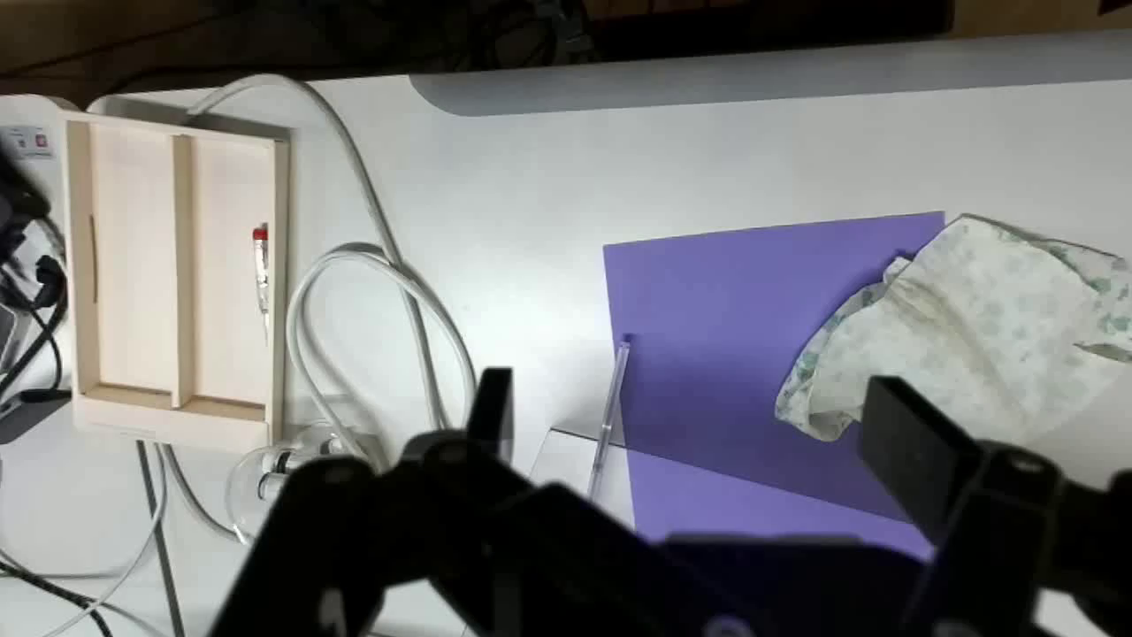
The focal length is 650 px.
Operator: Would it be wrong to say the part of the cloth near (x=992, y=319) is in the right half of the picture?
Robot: no
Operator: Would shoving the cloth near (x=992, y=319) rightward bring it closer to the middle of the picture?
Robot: no
